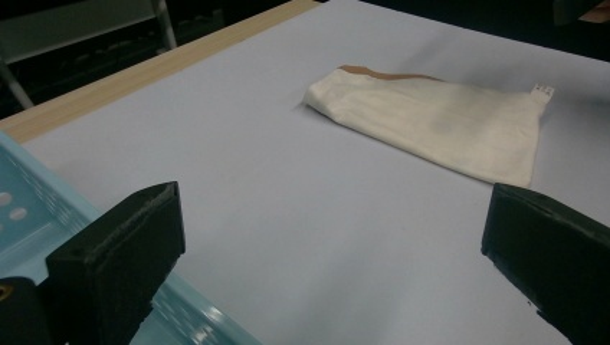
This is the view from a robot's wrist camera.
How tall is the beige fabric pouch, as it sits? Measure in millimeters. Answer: In this pose, the height of the beige fabric pouch is 26 millimeters.
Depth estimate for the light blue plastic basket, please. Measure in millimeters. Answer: The light blue plastic basket sits 222 millimeters from the camera.
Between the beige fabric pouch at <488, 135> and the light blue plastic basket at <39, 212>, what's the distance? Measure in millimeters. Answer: A string stretched from the beige fabric pouch at <488, 135> to the light blue plastic basket at <39, 212> would measure 396 millimeters.
